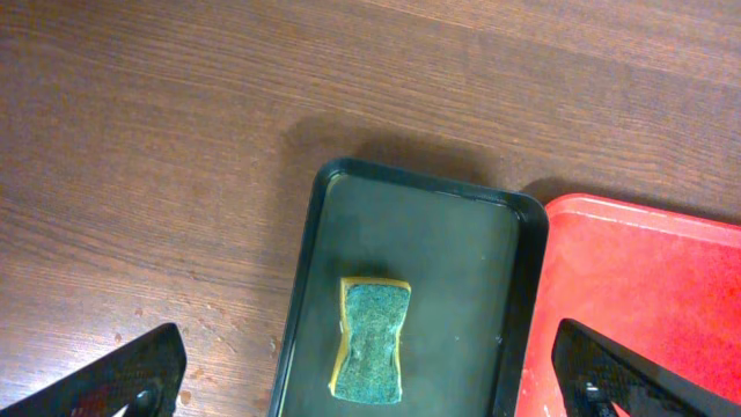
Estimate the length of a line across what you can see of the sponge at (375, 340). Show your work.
Real size ≈ 4.7 cm
Edges: (341, 338), (400, 343)
Size in the image = sqrt((400 - 341)^2 + (343 - 338)^2) = 59 px
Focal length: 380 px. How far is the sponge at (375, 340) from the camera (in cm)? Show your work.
Depth = focal length * real size / size in the image = 380 * 4.7 / 59 = 30.3 cm
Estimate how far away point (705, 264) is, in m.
0.35
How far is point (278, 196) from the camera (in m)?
0.33
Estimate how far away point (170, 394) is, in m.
0.09
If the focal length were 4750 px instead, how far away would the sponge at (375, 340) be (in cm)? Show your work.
Depth = focal length * real size / size in the image = 4750 * 4.7 / 59 = 378.4 cm
